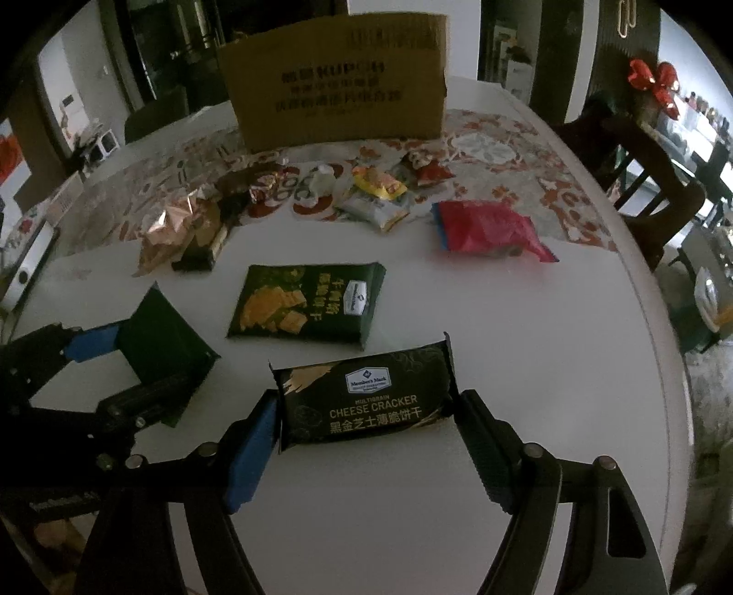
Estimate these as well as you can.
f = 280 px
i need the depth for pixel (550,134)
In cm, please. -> Roughly 28.6 centimetres
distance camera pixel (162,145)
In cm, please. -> Roughly 42.6 centimetres
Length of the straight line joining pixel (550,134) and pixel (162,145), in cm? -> Roughly 76.3 centimetres
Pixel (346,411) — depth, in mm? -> Roughly 107 millimetres
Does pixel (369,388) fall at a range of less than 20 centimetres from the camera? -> Yes
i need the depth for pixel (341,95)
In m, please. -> Roughly 0.221 metres
